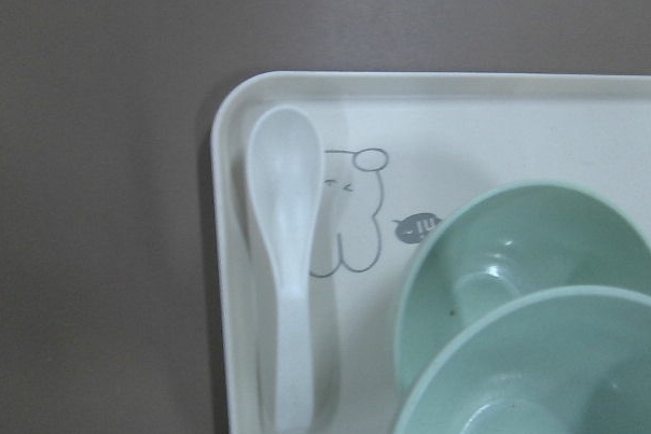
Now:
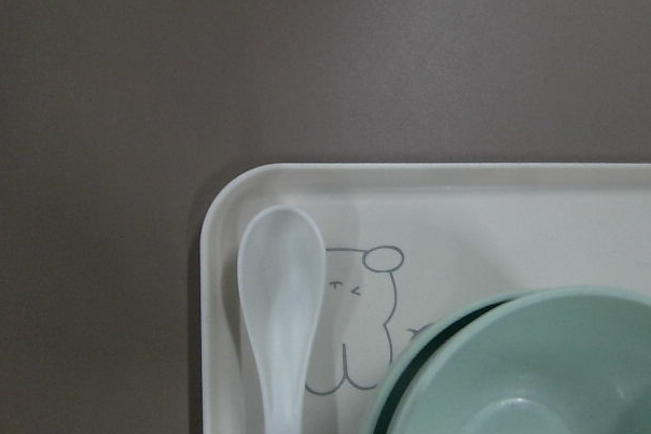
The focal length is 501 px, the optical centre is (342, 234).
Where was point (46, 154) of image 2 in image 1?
[59, 61]
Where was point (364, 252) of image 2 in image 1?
[354, 154]
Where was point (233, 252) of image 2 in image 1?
[239, 152]
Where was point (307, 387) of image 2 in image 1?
[310, 269]
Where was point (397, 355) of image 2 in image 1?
[385, 243]
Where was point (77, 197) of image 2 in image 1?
[91, 101]
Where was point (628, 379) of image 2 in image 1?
[578, 249]
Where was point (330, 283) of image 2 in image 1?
[325, 181]
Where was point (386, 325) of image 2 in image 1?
[374, 217]
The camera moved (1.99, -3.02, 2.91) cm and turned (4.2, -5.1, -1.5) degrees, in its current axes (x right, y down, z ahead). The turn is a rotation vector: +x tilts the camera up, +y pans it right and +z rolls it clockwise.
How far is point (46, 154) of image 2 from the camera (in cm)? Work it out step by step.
Match in image 1: (59, 61)
Lens distortion: small
Corrected for the turn = (59, 61) rotated by (-4.2, 5.1, 1.5) degrees = (124, 101)
Disparity in x = 124 - 46 = 78 px
Pixels from centre = 124 - 342 = -218 px
Depth = (focal length * move right - pixels from centre * move ahead) / disparity = (501 * 1.99 - (-218) * 2.91) / 78 = (996.99 - (-634.38)) / 78 = 1631.37 / 78 = 20.9 cm
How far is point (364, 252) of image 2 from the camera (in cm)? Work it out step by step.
Match in image 1: (354, 154)
Lens distortion: small
Corrected for the turn = (354, 154) rotated by (-4.2, 5.1, 1.5) degrees = (400, 192)
Disparity in y = 192 - 252 = -60 px
Pixels from centre = 192 - 234 = -42 px
Depth = (focal length * move down - pixels from centre * move ahead) / disparity = (501 * (-3.02) - (-42) * 2.91) / (-60) = (-1513.02 - (-122.22)) / (-60) = -1390.8 / (-60) = 23.2 cm
